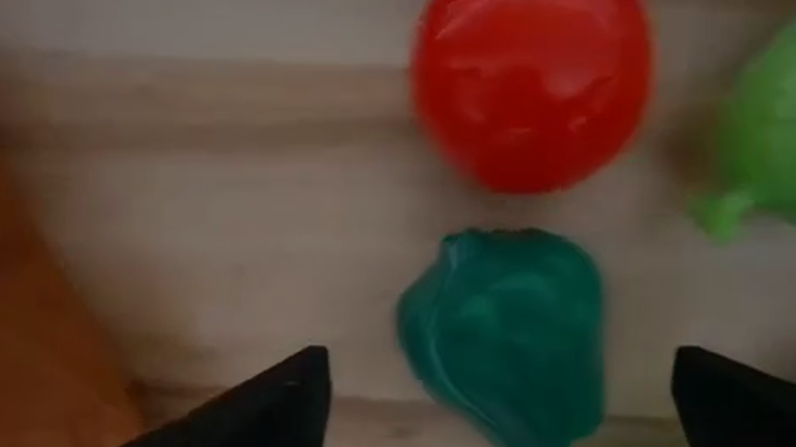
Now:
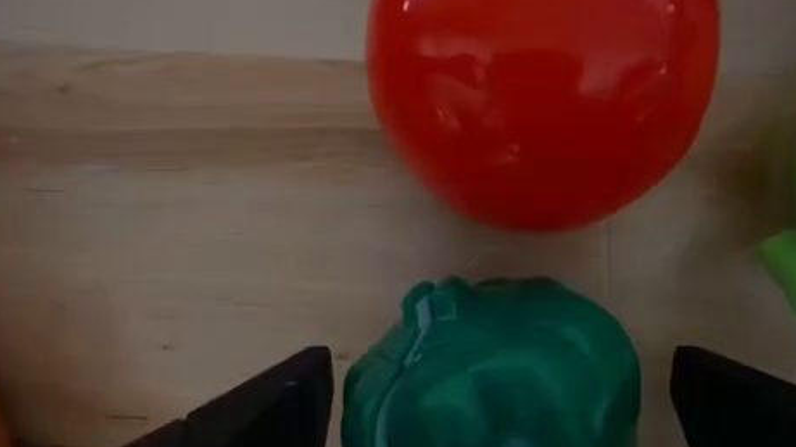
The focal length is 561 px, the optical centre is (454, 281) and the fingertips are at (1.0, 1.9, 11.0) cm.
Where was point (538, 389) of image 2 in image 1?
[537, 301]
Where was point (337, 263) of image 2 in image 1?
[375, 223]
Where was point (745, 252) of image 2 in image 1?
[673, 204]
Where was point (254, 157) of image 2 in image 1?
[304, 143]
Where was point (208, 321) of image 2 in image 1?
[274, 274]
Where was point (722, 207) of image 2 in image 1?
[659, 172]
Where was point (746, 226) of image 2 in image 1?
[675, 185]
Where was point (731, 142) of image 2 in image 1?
[664, 123]
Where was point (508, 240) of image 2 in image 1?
[506, 201]
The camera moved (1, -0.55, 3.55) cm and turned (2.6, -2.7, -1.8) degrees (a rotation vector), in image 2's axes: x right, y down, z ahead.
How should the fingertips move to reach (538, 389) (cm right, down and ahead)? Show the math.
Same point in image 1: (537, 301)
Lens distortion: small
With the camera's turn undone = (537, 301) rotated by (-2.6, 2.7, 1.8) degrees = (563, 330)
Disparity in y = 330 - 389 = -59 px
Pixels from centre = 330 - 281 = 49 px
Depth = (focal length · move down - pixels from centre · move ahead) / disparity = (561 · (-0.55) - 49 · 3.55) / (-59) = (-308.55 - 173.95) / (-59) = -482.5 / (-59) = 8.2 cm
Right of the camera = (x - centre x) · depth / focal length = (538 - 454) · 8.2 / 561 = 1.2 cm
Down from the camera = (y - centre y) · depth / focal length = (389 - 281) · 8.2 / 561 = 1.6 cm
Offset = (right, down, depth) - fingertips = (1.2, 1.6, 8.2) - (1.0, 1.9, 11.0) = (0.2, -0.3, -2.8) cm
Between the fingers? maybe
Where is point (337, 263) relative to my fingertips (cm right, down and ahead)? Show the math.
Same point in image 1: (375, 223)
Lens distortion: small
With the camera's turn undone = (375, 223) rotated by (-2.6, 2.7, 1.8) degrees = (403, 247)
Disparity in x = 403 - 337 = 66 px
Pixels from centre = 403 - 454 = -51 px
Depth = (focal length · move right - pixels from centre · move ahead) / disparity = (561 · 1 - (-51) · 3.55) / 66 = (561 - (-181.05)) / 66 = 742.05 / 66 = 11.2 cm
Right of the camera = (x - centre x) · depth / focal length = (337 - 454) · 11.2 / 561 = -2.3 cm
Down from the camera = (y - centre y) · depth / focal length = (263 - 281) · 11.2 / 561 = -0.4 cm
Offset = (right, down, depth) - fingertips = (-2.3, -0.4, 11.2) - (1.0, 1.9, 11.0) = (-3.3, -2.3, 0.2) cm
Between the fingers? no
